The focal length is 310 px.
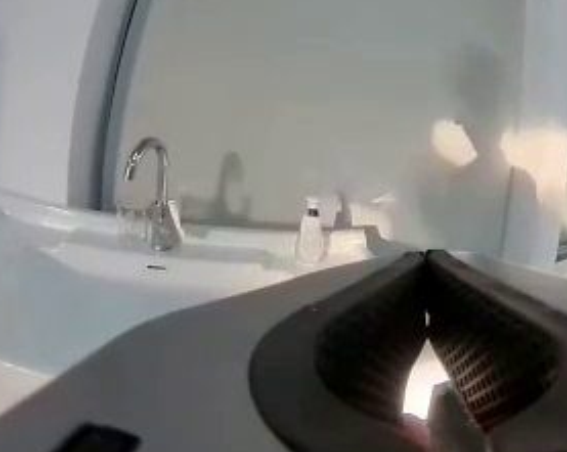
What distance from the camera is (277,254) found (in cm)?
81.9

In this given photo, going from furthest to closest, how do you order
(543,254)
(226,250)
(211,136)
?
(543,254) > (211,136) > (226,250)

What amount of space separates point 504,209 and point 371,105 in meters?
0.763

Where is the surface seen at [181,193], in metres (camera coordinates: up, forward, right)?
(0.080, 0.933, -0.286)

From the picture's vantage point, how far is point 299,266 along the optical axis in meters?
0.775

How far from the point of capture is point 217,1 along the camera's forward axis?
2.540 feet

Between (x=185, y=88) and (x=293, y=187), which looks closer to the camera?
(x=185, y=88)

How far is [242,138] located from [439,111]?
0.665m

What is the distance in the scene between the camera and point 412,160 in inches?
38.49

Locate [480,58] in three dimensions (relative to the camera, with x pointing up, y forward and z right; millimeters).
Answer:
(619, 882, 715)

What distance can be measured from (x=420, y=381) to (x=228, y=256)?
1.546 ft

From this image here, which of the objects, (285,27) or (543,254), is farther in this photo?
(543,254)

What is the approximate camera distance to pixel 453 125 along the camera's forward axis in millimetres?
957

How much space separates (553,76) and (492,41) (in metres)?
0.311

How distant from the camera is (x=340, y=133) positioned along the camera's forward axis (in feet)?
3.034

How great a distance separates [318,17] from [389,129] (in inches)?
17.01

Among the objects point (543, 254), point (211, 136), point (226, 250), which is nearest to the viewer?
point (226, 250)

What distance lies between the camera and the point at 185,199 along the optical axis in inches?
36.96

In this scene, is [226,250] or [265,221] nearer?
[226,250]

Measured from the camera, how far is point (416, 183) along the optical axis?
100.4 centimetres

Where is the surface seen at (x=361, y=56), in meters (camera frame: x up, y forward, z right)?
(0.521, 0.851, 0.211)

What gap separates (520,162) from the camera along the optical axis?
3.325 ft

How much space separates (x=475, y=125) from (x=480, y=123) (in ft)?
0.076
